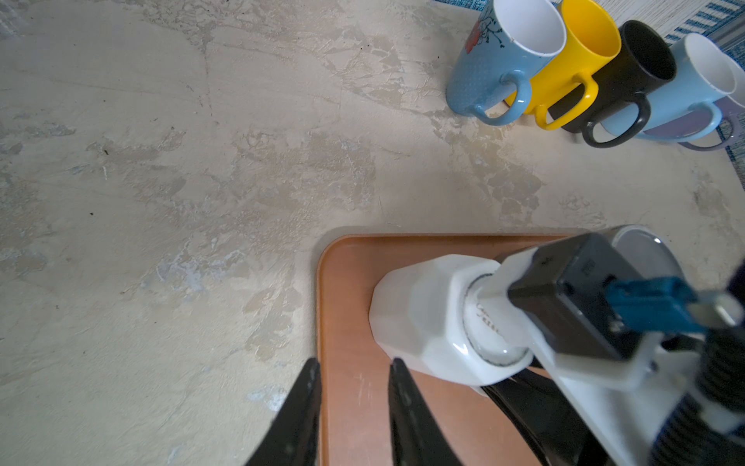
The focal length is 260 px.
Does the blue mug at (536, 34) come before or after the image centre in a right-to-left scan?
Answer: before
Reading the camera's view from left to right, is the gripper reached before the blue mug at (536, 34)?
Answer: yes
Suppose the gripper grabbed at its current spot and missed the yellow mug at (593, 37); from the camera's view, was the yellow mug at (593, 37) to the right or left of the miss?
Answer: right
